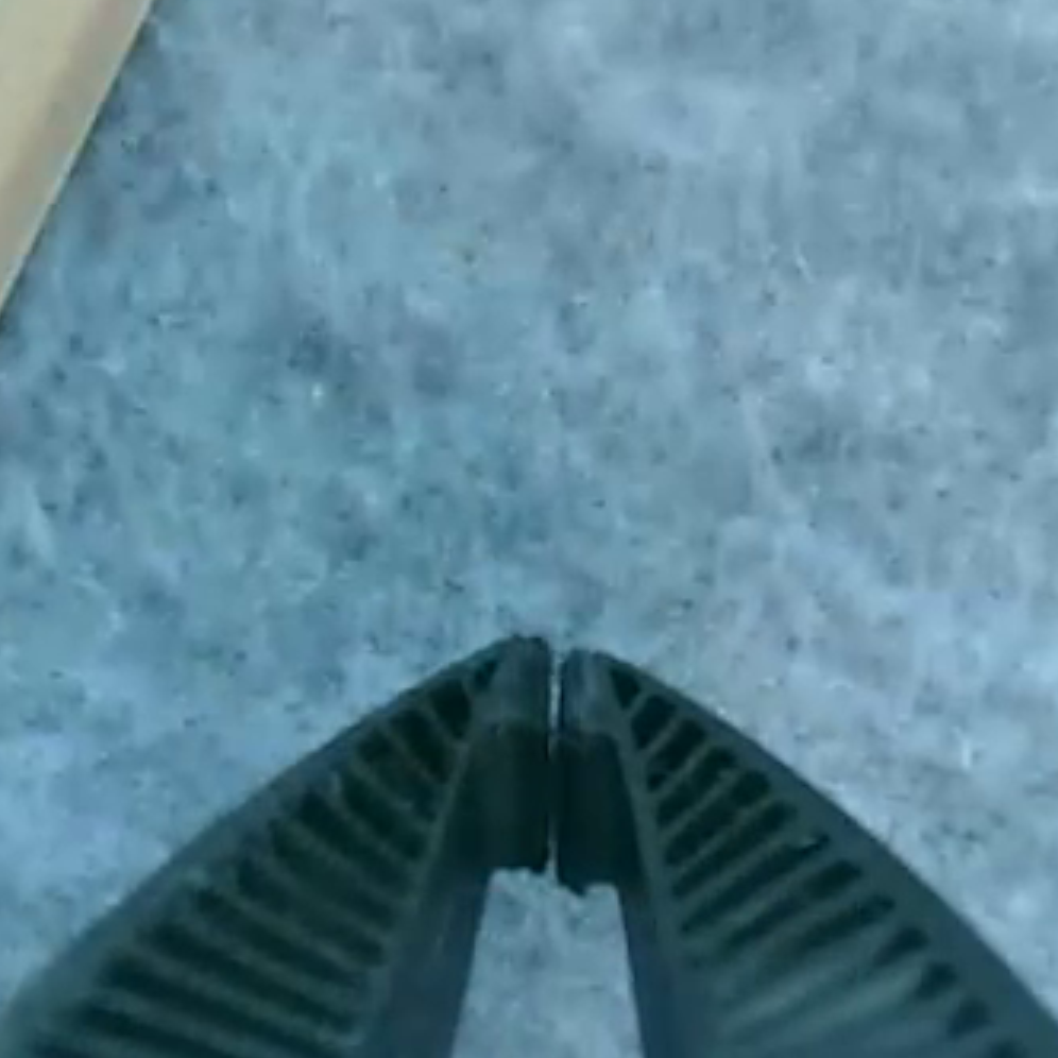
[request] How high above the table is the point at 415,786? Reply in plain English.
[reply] It's 2.7 cm up.
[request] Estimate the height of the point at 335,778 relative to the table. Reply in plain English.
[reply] Its height is 2.9 cm.
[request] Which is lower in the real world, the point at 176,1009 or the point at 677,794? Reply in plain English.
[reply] The point at 677,794 is lower.
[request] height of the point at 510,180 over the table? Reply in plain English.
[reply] Its height is 0.0 cm.
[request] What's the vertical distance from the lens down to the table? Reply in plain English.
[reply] It's 13.5 cm up.
